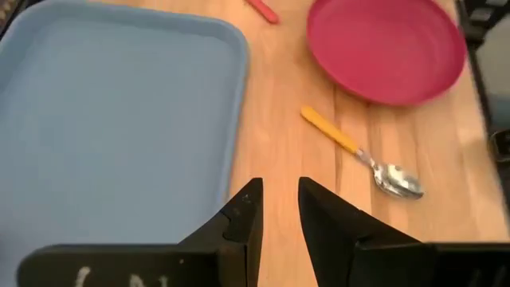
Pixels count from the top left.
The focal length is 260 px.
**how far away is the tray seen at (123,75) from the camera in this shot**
That's 38.5 centimetres.

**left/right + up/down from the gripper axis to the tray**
21.2 centimetres left and 2.4 centimetres up in the gripper's own frame.

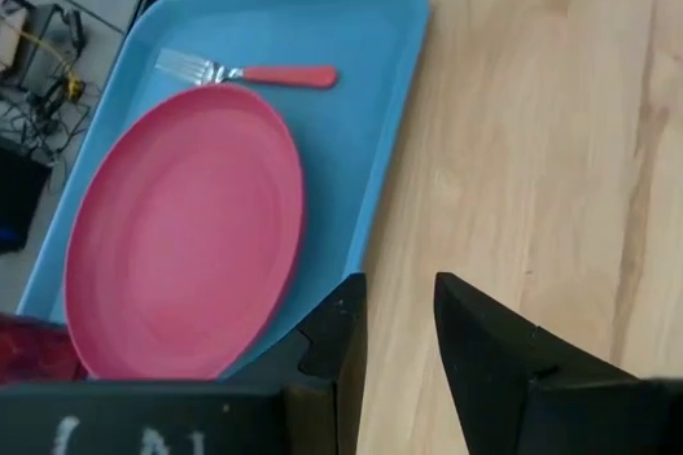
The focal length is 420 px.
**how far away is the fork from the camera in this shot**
That's 42.6 centimetres.

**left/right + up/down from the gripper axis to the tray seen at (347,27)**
2.4 centimetres left and 9.2 centimetres up in the gripper's own frame.

